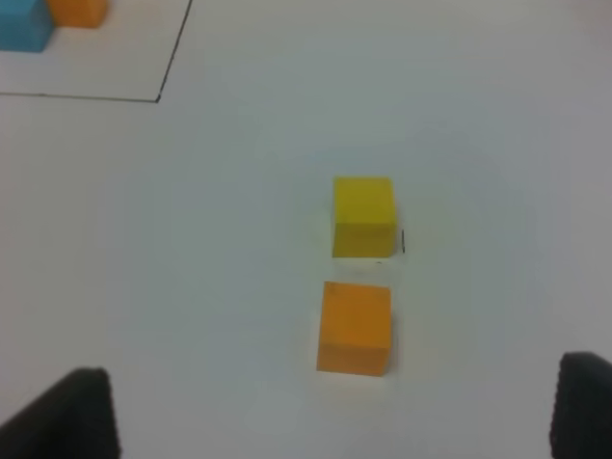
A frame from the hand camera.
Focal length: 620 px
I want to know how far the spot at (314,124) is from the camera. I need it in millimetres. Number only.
515
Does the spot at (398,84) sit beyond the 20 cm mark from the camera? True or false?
true
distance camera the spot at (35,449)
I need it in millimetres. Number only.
89
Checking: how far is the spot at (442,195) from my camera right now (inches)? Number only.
18.3
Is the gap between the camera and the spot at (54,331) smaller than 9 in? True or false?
false
